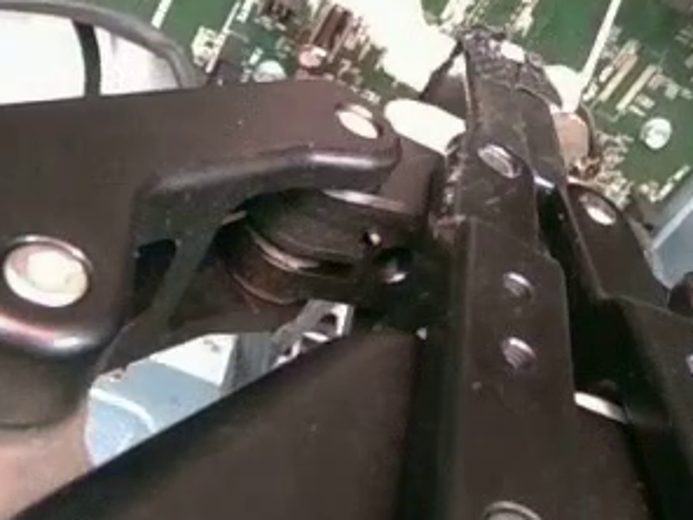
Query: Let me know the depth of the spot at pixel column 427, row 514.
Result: 2.6 in
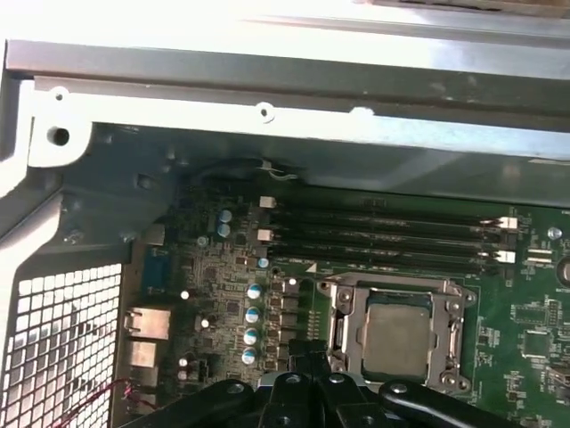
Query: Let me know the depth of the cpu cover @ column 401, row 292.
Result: 8.8 in
